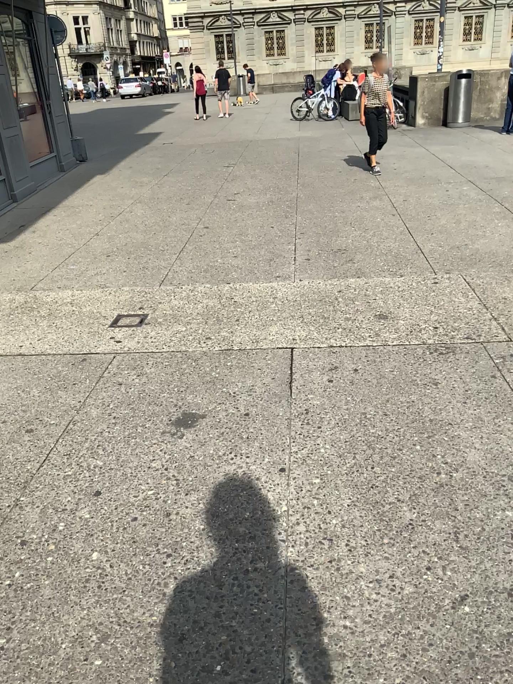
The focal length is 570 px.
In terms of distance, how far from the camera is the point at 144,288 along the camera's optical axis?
4.73m

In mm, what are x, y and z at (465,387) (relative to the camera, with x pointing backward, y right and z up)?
(-2938, 1081, -273)

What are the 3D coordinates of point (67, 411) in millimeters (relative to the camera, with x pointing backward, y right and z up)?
(-2994, -991, -405)

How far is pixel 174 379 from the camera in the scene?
325cm

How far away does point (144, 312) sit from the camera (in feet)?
14.0

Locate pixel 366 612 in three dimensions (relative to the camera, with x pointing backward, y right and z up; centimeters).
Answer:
(-175, 34, -85)

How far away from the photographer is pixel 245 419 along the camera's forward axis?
2809mm

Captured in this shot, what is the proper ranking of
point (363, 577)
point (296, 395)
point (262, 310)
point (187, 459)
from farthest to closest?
point (262, 310)
point (296, 395)
point (187, 459)
point (363, 577)

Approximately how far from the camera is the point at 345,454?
8.19 ft

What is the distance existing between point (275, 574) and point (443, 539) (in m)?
0.61

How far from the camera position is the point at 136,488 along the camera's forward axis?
2367mm

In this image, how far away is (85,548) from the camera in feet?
6.82

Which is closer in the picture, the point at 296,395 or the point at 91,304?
the point at 296,395

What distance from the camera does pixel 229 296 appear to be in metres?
4.43

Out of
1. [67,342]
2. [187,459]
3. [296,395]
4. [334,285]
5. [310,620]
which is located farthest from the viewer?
[334,285]

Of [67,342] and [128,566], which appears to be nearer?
[128,566]

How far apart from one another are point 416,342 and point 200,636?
2266mm

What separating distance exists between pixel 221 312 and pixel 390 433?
73.7 inches

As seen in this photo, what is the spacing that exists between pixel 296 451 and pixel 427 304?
1.92 metres

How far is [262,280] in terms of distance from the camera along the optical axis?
4.66 meters

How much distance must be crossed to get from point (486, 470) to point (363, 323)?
5.24 ft

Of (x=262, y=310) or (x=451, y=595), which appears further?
(x=262, y=310)

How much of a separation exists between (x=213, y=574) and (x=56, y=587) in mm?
533
